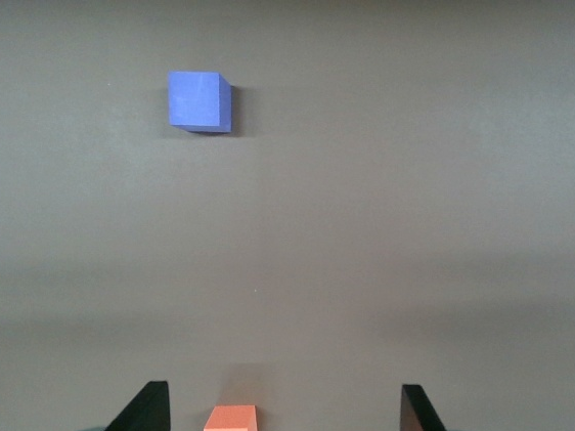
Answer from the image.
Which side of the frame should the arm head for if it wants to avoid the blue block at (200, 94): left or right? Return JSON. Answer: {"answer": "right"}
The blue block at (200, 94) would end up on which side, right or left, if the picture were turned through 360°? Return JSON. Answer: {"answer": "left"}
